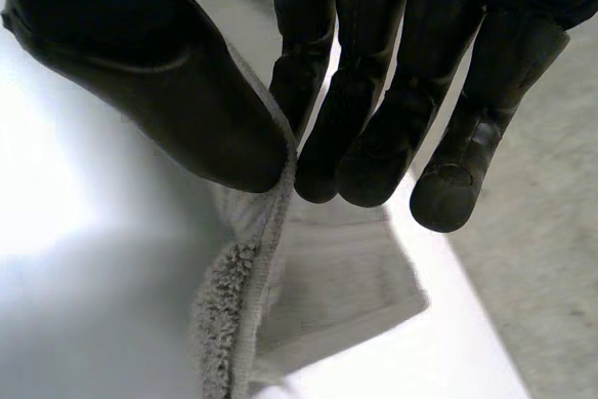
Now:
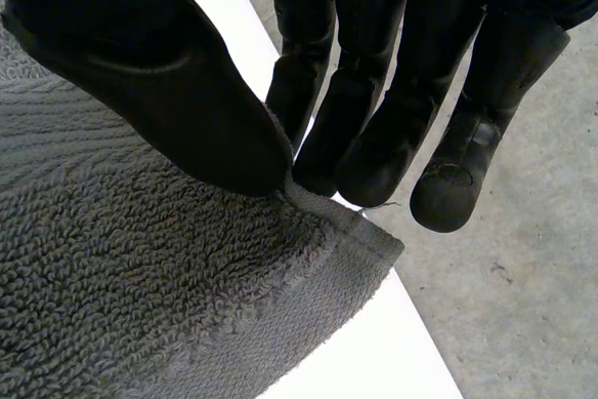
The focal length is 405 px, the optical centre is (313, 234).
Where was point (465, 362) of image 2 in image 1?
[546, 392]
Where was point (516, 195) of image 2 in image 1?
[593, 252]
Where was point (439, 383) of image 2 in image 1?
out of view
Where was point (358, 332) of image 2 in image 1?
[452, 358]
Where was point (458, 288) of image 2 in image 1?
[539, 328]
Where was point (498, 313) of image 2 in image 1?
[576, 352]
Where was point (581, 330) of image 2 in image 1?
out of view
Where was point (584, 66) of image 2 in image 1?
out of view
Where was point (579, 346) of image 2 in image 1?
out of view
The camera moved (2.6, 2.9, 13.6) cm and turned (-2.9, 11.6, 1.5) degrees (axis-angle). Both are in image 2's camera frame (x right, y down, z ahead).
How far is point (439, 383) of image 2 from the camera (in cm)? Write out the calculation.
Same point in image 1: out of view, so can't triangulate
Depth by eye ≈ 44.8 cm
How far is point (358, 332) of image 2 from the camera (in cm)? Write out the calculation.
Same point in image 1: (452, 358)
Lens distortion: small
Corrected for the turn = (452, 358) rotated by (2.9, -11.6, -1.5) degrees = (367, 328)
Disparity in x = 367 - 358 = 9 px, too small to triangulate
Depth by eye ≈ 35.4 cm
